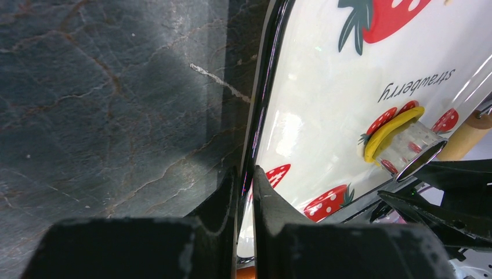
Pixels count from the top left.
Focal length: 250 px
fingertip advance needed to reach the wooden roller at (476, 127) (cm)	17
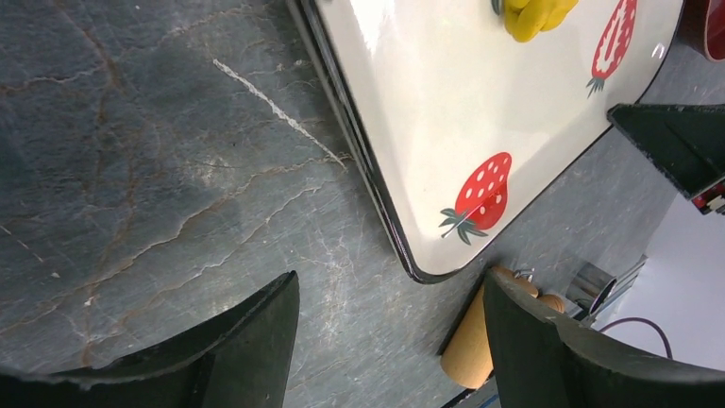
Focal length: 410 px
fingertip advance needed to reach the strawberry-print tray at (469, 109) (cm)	10
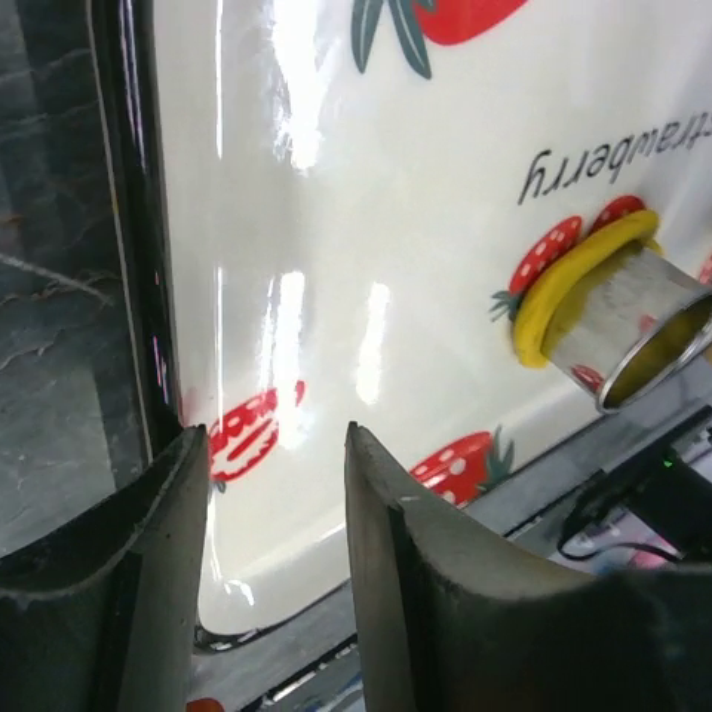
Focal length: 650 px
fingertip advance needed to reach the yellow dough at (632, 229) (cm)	10
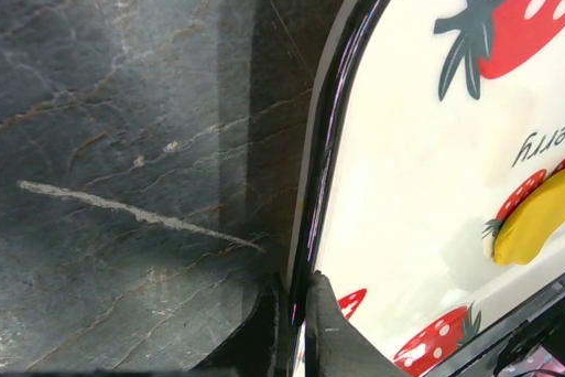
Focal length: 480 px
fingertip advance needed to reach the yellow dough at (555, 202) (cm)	9
